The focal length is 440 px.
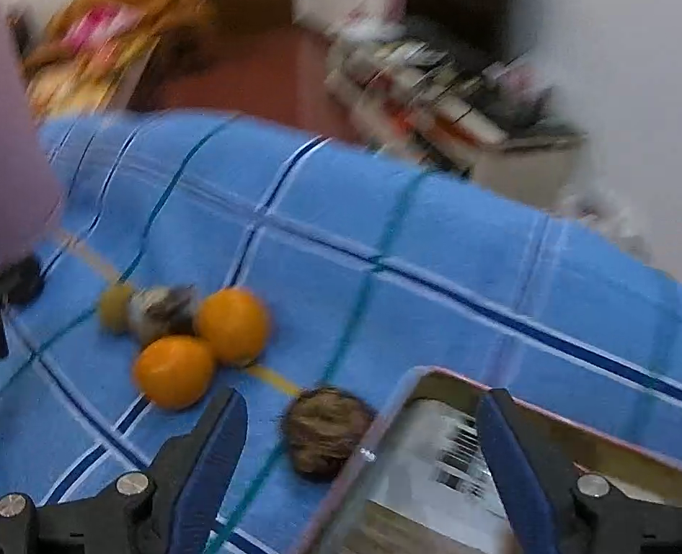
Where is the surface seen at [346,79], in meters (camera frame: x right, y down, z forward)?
(0.022, -1.068, 2.234)

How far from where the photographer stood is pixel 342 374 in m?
0.223

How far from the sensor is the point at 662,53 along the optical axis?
862mm

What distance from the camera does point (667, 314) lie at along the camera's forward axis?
18.0cm

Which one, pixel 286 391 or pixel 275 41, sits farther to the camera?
pixel 275 41

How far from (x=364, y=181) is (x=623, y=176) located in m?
1.266

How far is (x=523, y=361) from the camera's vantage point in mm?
198

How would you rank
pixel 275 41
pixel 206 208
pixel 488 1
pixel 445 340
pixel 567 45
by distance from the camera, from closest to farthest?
pixel 445 340 < pixel 206 208 < pixel 567 45 < pixel 488 1 < pixel 275 41

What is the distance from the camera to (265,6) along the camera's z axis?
3.665m

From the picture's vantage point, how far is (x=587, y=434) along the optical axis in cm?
15.2

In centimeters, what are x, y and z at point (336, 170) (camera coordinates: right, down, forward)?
(-0.3, -6.4, 26.1)

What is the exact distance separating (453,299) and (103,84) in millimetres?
2000

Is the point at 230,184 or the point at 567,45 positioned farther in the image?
the point at 567,45

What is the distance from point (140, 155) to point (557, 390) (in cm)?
32.2

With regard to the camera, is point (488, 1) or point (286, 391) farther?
point (488, 1)

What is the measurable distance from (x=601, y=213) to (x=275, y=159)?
131.6 centimetres

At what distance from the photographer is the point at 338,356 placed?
8.98 inches

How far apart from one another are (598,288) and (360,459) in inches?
5.61

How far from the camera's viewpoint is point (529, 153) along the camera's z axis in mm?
1224

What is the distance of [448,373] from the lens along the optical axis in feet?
0.567

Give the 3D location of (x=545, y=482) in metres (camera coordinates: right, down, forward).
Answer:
(0.040, 0.040, 0.073)

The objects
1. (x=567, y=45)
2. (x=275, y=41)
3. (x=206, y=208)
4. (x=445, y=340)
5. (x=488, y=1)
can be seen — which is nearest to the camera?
(x=445, y=340)

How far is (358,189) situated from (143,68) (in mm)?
1989
